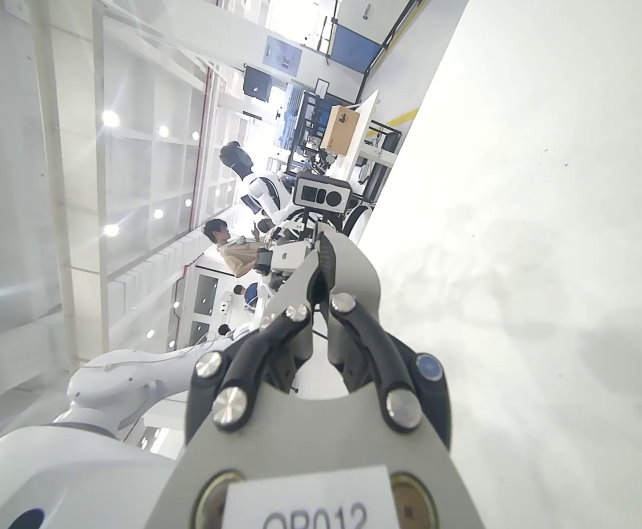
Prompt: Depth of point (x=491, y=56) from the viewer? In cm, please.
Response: 29.5

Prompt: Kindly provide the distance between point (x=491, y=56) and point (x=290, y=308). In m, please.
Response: 0.412

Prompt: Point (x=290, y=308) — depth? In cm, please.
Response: 8.7

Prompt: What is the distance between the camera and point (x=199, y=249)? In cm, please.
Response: 532.3

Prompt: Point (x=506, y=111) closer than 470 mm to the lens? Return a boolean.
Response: True

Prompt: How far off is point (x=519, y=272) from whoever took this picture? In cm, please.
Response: 19.0

